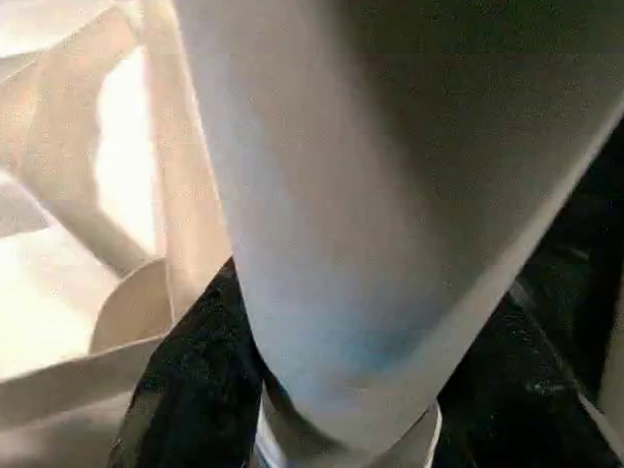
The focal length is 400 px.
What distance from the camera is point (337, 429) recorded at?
0.083 m

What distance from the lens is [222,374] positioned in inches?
2.83

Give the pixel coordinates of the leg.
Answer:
[374, 193]

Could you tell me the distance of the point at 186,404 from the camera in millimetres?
65

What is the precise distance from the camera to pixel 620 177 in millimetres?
243

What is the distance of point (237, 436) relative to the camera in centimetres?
6.9

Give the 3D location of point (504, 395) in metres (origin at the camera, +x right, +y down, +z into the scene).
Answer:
(0.034, 0.029, 0.071)

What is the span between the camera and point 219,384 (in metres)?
0.071

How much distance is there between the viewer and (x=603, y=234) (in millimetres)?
218

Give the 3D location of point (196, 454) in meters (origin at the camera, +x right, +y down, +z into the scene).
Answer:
(-0.018, 0.034, 0.061)

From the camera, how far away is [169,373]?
67 millimetres
